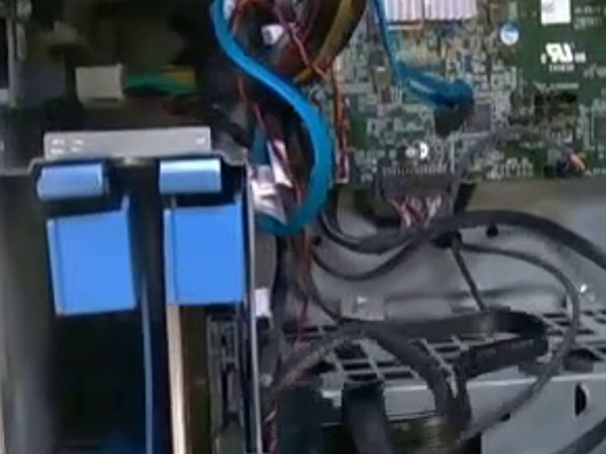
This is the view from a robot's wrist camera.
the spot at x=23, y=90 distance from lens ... 22.3 cm
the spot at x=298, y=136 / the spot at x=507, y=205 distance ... 12.8 cm
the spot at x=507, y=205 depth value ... 38.3 cm
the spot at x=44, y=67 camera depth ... 22.6 cm
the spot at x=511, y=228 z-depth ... 38.7 cm
